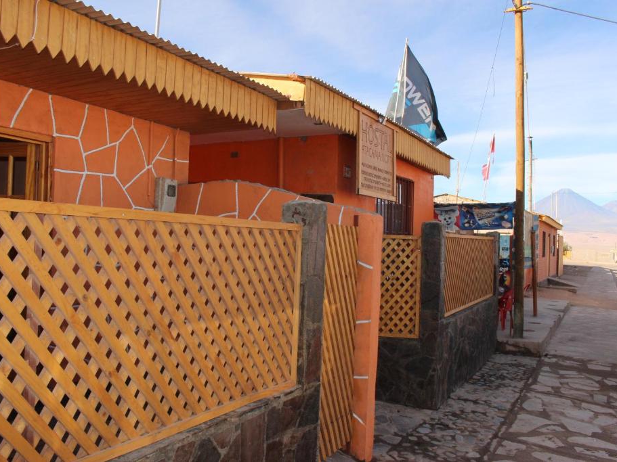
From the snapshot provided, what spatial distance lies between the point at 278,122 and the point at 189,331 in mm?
4814

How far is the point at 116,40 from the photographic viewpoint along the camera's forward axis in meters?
4.16

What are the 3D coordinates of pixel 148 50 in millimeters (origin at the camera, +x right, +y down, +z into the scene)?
(-1341, -1517, 4443)

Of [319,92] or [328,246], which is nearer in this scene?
[328,246]

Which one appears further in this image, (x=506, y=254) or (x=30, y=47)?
(x=506, y=254)

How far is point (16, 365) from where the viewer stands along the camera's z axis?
2.07 m

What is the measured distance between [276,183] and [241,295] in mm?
5224

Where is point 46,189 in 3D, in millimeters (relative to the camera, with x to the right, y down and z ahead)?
(-2498, -394, 5043)

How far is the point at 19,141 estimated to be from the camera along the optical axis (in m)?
4.98

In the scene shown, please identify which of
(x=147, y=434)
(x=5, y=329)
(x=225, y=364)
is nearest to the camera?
(x=5, y=329)

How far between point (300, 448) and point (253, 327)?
3.50 feet

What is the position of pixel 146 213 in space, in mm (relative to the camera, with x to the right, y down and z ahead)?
(-791, -86, 2588)

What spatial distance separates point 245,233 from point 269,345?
837 mm

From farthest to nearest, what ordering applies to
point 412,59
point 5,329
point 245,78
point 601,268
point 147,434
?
point 601,268 → point 412,59 → point 245,78 → point 147,434 → point 5,329

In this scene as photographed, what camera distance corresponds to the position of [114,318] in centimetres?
249

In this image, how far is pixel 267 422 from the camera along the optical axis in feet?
11.3

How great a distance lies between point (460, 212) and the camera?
1443 cm

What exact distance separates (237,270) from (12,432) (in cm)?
146

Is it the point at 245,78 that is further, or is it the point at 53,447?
the point at 245,78

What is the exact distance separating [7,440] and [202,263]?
1.26 m

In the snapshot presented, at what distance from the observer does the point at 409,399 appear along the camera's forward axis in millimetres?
6369

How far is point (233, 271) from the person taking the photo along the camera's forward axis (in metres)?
3.25

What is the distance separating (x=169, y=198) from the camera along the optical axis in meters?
6.11
